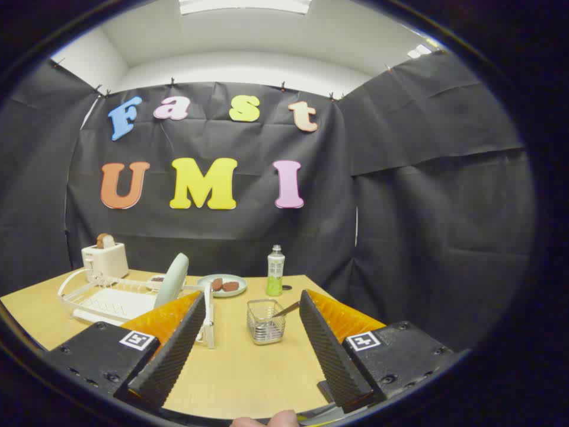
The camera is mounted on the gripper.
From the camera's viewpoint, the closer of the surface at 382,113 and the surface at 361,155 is the surface at 382,113.
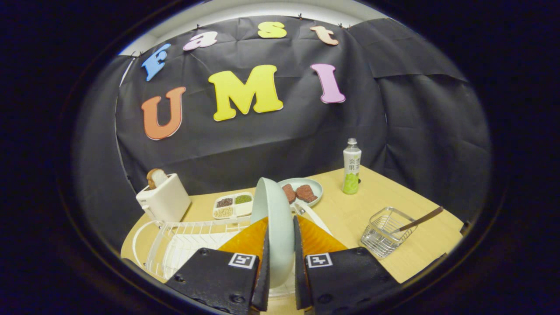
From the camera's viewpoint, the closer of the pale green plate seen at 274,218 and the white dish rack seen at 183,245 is the pale green plate.
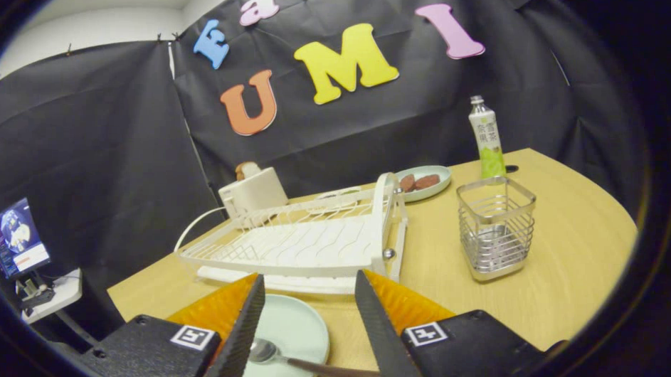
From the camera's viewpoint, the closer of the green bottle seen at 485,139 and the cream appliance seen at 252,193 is the green bottle.
